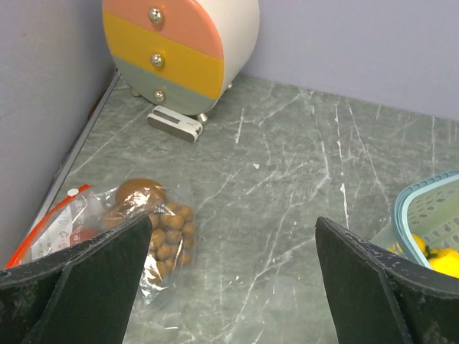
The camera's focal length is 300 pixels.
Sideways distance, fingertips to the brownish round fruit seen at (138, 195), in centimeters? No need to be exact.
left: 15

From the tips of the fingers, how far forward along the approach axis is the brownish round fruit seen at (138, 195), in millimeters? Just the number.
175

